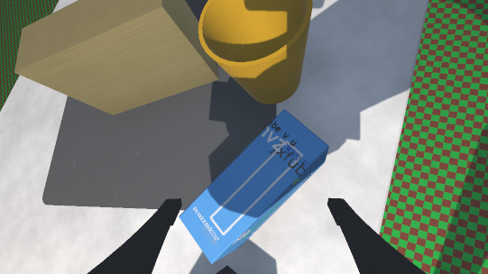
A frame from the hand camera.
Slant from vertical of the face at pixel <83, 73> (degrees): 0 degrees
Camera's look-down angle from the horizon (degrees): 66 degrees
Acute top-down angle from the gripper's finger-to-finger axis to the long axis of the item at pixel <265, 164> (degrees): 43 degrees
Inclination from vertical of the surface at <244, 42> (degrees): 8 degrees
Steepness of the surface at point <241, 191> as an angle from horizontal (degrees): 0 degrees
